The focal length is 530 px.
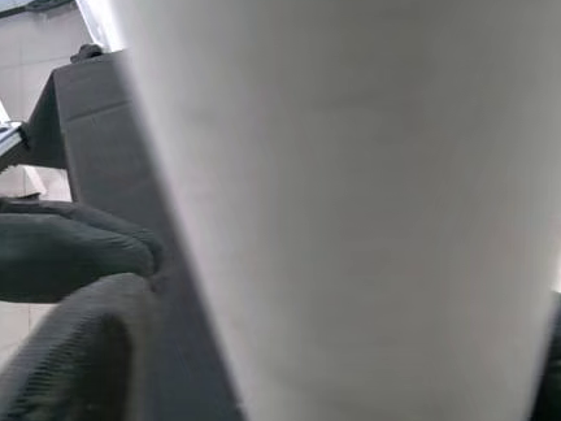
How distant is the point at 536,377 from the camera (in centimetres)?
6.5

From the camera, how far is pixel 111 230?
146 mm

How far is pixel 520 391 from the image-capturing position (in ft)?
0.206

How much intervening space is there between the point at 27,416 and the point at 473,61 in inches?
2.34

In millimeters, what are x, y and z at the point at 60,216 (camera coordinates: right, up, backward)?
(-63, -2, -146)

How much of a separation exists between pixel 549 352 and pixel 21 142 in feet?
0.590

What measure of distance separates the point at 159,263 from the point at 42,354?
86 mm

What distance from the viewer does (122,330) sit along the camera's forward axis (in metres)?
0.081

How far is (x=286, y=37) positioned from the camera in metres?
0.043

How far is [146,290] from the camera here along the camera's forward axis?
0.308 feet

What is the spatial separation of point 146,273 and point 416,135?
114 mm

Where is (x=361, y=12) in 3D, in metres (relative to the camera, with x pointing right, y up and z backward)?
(0.006, 0.016, -0.042)

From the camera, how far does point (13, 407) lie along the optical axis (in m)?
0.059

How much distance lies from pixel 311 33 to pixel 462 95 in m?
0.014

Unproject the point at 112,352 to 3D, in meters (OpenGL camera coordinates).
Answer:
(-0.025, -0.021, -0.075)

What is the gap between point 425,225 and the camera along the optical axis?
2.04 inches

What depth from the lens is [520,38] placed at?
0.044m
